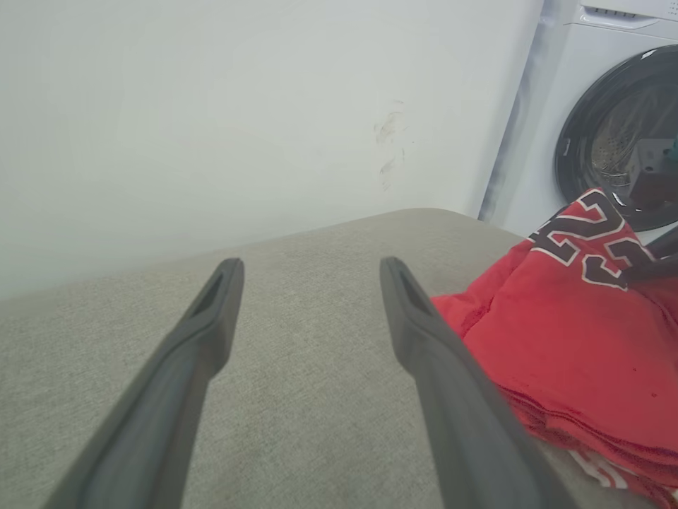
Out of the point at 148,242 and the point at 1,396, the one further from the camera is the point at 148,242.
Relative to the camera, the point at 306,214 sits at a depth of 717 millimetres.
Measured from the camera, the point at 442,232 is 522 millimetres away.
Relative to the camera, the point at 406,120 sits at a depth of 790 millimetres.
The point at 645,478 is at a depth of 196 millimetres.
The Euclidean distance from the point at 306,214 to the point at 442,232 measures 300 millimetres.
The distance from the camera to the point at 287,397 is 226 millimetres.
